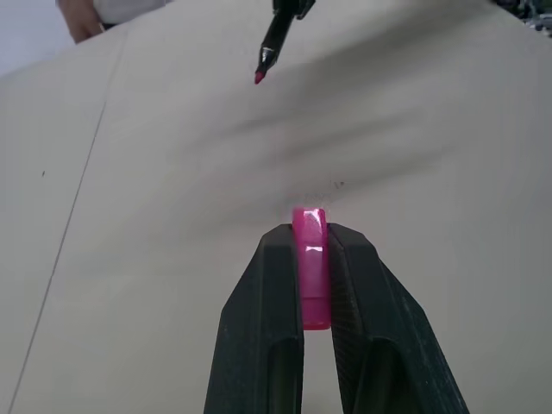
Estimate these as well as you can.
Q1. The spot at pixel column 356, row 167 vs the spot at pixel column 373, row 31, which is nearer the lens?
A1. the spot at pixel column 356, row 167

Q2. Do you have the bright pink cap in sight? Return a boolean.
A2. true

